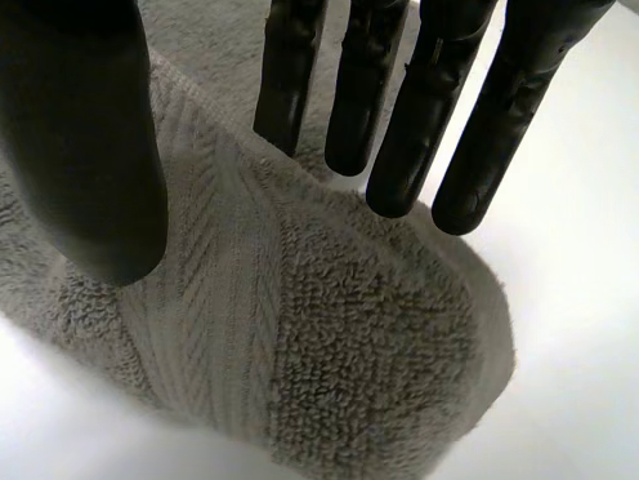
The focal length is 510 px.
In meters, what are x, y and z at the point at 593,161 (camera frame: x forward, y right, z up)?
(0.334, 0.176, 0.050)

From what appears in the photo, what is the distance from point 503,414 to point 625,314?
0.101 m

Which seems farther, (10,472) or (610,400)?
(610,400)

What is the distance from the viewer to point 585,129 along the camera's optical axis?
1.199 feet

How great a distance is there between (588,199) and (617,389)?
12.1 cm

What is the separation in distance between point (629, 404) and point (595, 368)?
1.9cm

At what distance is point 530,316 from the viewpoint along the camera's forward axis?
23.3 centimetres

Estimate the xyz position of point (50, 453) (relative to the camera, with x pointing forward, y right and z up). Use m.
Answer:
(0.141, -0.077, -0.061)

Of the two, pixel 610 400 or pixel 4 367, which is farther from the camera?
pixel 610 400

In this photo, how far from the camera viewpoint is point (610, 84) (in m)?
0.446

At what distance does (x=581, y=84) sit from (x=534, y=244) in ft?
0.767

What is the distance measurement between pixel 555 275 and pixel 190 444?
7.54 inches

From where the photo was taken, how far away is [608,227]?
0.948ft

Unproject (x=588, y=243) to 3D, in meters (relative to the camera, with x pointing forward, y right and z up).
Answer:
(0.275, 0.143, -0.002)

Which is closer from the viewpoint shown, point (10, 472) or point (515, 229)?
point (10, 472)

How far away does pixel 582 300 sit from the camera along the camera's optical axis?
249mm

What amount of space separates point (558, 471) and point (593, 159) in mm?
221

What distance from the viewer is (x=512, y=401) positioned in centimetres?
20.2

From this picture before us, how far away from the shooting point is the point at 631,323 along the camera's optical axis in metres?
0.250

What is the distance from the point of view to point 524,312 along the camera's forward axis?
234 mm

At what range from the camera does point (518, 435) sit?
0.193 metres
